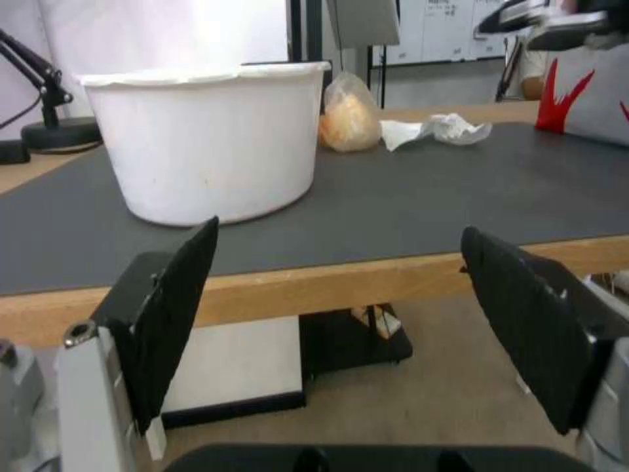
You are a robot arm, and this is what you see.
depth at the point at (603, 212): 10 inches
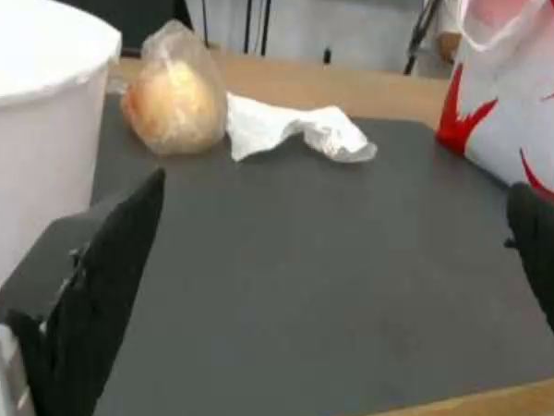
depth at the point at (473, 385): 10 inches
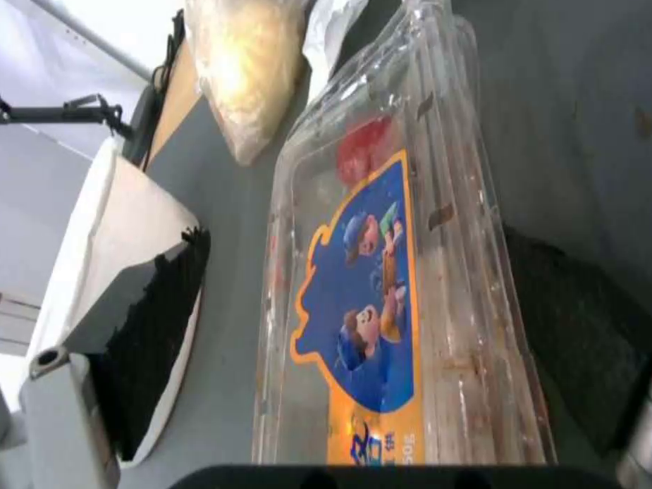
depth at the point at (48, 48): 30 inches
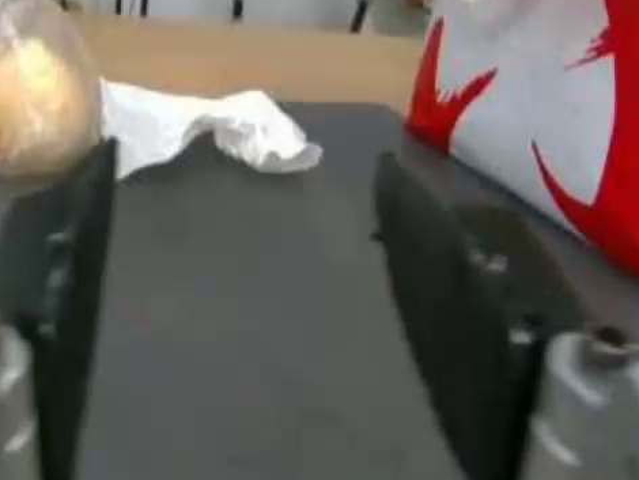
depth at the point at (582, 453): 3 inches
